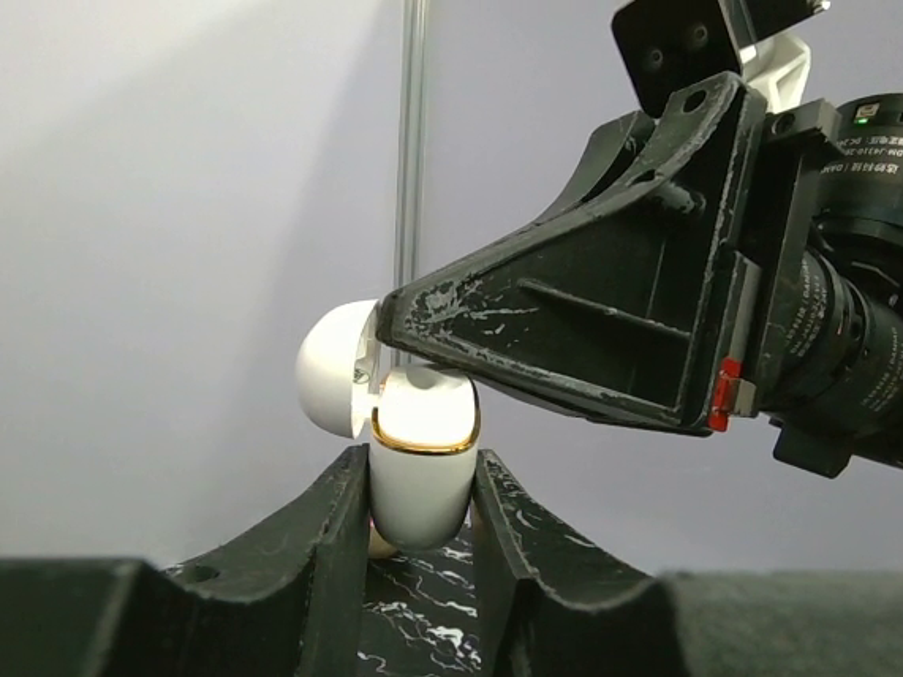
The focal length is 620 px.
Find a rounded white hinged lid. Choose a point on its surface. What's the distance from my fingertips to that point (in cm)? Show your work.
Where the fingertips would meet: pixel (418, 465), depth ≈ 14.9 cm
Rounded white hinged lid: pixel (337, 356), depth ≈ 12.1 cm
Forward = object depth - fingertip depth = 12.1 - 14.9 = -2.8 cm
Right of the fingertips ≈ -1.5 cm
Down from the fingertips ≈ -2.5 cm
Total distance = √(forward² + right² + down²) = √((-2.8)² + (-1.5)² + (-2.5)²) = 4.0 cm
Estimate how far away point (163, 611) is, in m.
0.037
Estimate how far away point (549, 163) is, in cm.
87.3
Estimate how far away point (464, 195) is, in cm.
96.4
